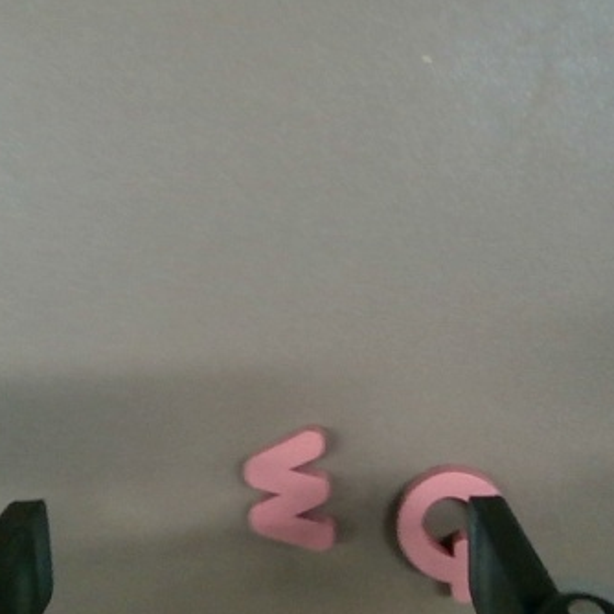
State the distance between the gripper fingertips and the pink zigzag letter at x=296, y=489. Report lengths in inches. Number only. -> 2.0
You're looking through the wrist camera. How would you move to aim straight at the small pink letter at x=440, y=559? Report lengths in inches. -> 2.0 right and 1.4 down
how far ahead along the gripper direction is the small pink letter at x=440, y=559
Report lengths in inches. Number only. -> 1.6
